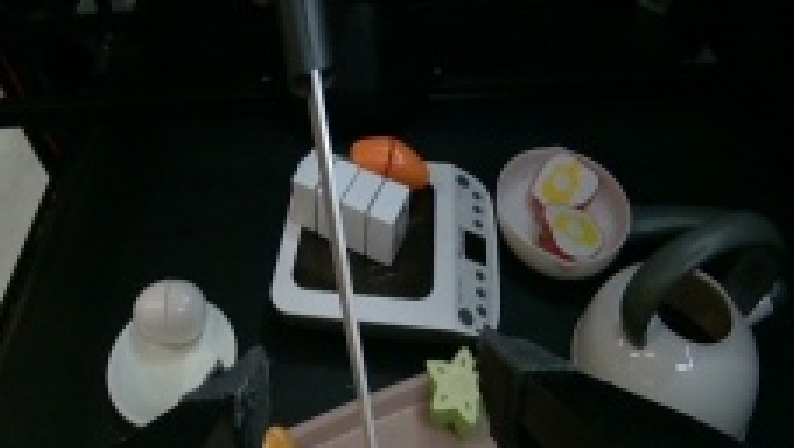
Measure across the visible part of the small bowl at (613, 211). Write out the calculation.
True span ≈ 12.6 cm
Opposite edges: (498, 213), (627, 213)
Apparent span = 627 − 498 = 129 px
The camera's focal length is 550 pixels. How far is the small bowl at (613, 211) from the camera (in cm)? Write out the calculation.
Depth = focal length × true span / apparent span = 550 × 12.6 / 129 = 53.7 cm
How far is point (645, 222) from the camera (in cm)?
54.0
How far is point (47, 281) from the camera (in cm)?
51.8
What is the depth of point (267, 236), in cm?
54.9
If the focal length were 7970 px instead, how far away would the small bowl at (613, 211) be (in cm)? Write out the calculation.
Depth = focal length × true span / apparent span = 7970 × 12.6 / 129 = 778.5 cm
